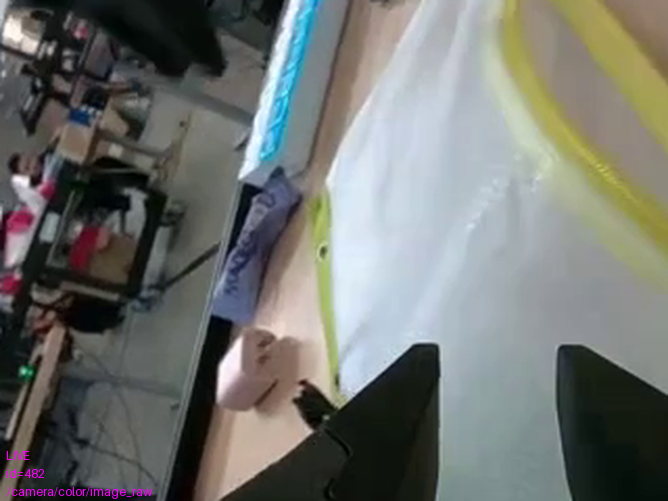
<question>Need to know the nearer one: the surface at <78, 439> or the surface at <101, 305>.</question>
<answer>surface at <78, 439></answer>
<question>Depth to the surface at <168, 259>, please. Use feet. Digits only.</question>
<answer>15.7</answer>
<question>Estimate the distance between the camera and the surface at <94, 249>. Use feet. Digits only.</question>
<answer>14.4</answer>
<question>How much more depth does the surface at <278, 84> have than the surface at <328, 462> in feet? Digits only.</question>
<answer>1.7</answer>
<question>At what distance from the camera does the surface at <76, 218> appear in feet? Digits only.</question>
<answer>14.3</answer>
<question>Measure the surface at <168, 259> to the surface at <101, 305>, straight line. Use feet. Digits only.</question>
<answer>1.8</answer>
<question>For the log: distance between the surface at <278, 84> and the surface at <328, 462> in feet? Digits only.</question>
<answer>1.8</answer>
